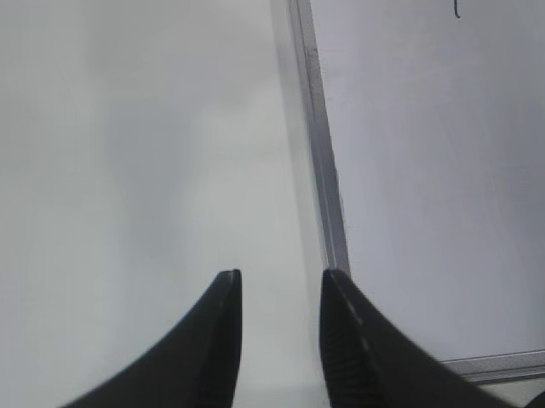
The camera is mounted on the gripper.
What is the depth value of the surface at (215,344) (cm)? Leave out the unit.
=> 8.1
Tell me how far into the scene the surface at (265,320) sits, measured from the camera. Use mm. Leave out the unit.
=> 328
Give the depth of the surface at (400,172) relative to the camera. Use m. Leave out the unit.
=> 0.331
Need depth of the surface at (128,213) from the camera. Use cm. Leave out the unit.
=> 34.6
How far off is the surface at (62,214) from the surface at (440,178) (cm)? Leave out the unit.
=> 30.7
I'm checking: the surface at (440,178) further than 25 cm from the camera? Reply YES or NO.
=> YES
